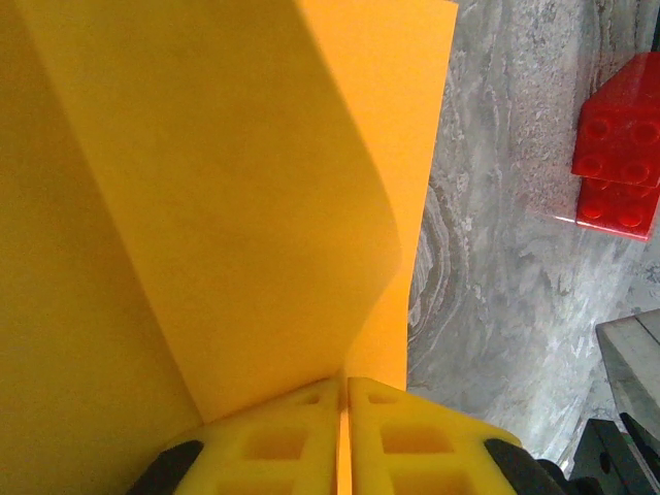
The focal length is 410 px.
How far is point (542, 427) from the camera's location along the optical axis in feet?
1.147

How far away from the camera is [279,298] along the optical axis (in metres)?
0.072

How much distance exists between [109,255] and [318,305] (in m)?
0.040

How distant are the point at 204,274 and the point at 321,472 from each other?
0.032 metres

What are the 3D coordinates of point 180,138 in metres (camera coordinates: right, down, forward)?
(-0.020, -0.014, 0.052)

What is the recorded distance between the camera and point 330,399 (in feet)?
0.253

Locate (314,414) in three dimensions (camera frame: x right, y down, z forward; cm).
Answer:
(-0.4, 2.9, 7.2)

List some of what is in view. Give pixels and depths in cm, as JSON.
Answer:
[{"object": "paper", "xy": [227, 206], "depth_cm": 5.9}]

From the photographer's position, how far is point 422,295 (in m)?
0.113

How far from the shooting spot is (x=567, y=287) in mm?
247

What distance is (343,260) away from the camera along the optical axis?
8.1 cm

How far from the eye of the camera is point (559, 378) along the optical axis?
0.336 m

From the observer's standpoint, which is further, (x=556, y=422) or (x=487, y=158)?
(x=556, y=422)

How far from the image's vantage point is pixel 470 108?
0.101 meters

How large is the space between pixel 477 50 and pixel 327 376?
0.084m

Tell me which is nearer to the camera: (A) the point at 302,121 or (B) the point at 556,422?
(A) the point at 302,121

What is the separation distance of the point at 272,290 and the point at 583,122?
0.158 m

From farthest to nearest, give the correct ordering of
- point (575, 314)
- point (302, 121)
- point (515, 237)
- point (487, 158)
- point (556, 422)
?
point (556, 422) > point (575, 314) > point (515, 237) > point (487, 158) > point (302, 121)
